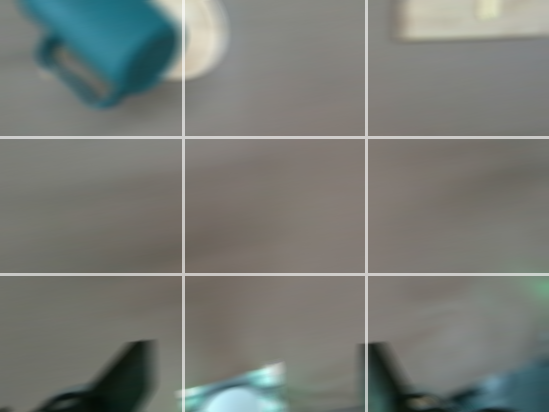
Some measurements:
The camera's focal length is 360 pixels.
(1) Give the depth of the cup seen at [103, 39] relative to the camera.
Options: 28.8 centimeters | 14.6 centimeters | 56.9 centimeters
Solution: 28.8 centimeters
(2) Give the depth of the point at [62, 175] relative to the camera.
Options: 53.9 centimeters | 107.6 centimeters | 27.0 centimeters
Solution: 53.9 centimeters
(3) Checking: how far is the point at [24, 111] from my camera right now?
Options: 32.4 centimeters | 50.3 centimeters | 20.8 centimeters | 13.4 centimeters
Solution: 50.3 centimeters
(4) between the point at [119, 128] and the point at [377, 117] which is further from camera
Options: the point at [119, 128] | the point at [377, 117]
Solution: the point at [377, 117]
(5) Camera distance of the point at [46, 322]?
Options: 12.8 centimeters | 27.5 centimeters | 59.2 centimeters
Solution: 59.2 centimeters
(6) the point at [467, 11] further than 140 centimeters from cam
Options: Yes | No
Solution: No
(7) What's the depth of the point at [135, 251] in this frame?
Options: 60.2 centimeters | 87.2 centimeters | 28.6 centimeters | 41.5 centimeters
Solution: 60.2 centimeters
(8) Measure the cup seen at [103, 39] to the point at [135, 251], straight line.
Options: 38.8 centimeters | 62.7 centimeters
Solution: 38.8 centimeters
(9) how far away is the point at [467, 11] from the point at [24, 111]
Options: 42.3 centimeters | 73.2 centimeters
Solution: 73.2 centimeters
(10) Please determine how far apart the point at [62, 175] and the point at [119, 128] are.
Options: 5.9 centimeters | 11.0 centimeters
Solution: 11.0 centimeters
